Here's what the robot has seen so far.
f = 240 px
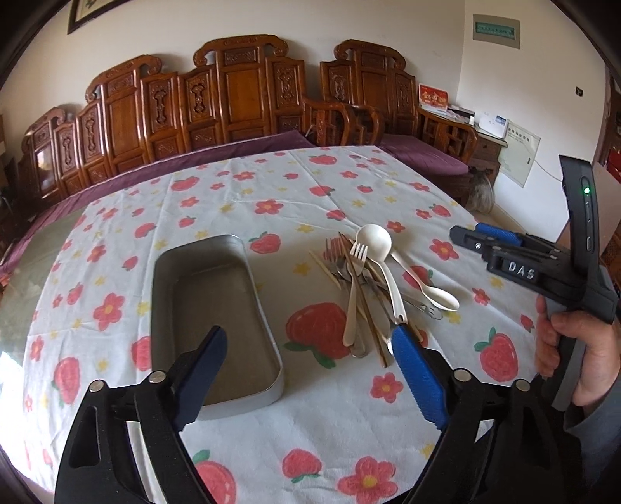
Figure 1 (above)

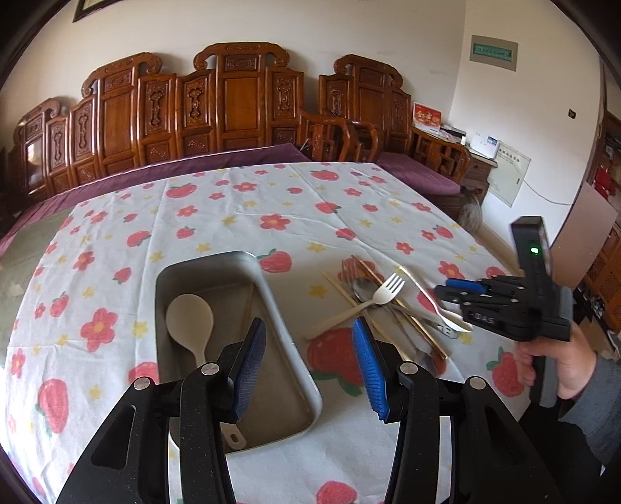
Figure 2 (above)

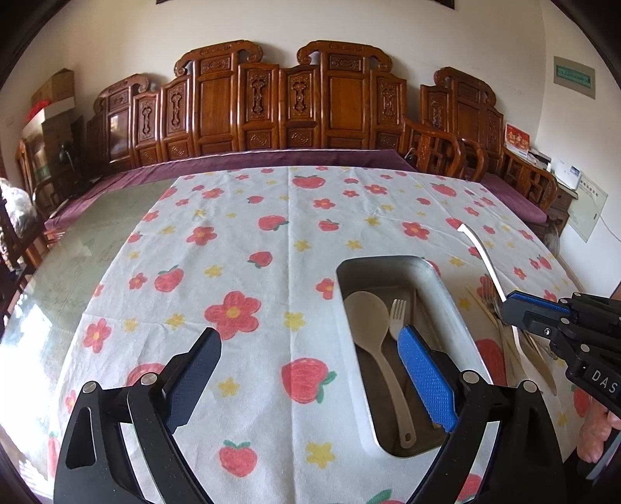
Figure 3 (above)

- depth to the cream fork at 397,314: 25 centimetres
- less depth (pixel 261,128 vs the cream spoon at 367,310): the cream spoon at 367,310
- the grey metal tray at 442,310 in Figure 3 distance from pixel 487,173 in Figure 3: 149 centimetres
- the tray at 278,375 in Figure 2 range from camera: 22 centimetres
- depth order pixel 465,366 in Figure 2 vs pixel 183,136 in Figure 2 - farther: pixel 183,136 in Figure 2
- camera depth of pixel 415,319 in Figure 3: 27 centimetres
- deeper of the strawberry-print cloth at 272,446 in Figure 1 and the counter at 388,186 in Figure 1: the counter
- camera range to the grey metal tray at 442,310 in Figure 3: 24 centimetres
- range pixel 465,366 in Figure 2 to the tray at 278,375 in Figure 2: 23 centimetres
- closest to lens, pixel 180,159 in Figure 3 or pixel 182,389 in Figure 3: pixel 182,389 in Figure 3
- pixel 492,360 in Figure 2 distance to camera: 24 centimetres
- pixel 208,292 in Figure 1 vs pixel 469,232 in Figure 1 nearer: pixel 469,232 in Figure 1
